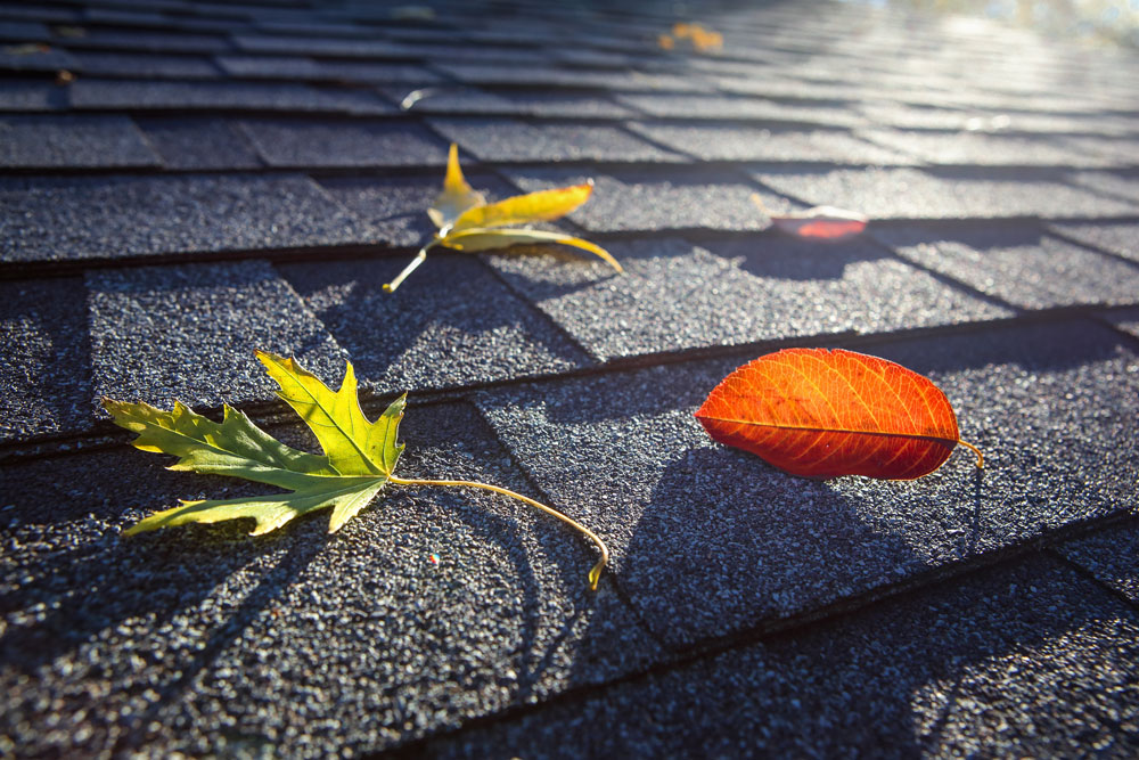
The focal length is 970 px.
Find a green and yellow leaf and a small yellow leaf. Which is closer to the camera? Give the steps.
Green and yellow leaf: at (269, 456), depth ≈ 23.4 cm
Small yellow leaf: at (522, 237), depth ≈ 36.0 cm
Compare the depths: 23.4 < 36.0
Answer: green and yellow leaf
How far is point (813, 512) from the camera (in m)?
0.242
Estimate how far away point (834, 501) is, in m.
0.247
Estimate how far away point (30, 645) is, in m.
0.184
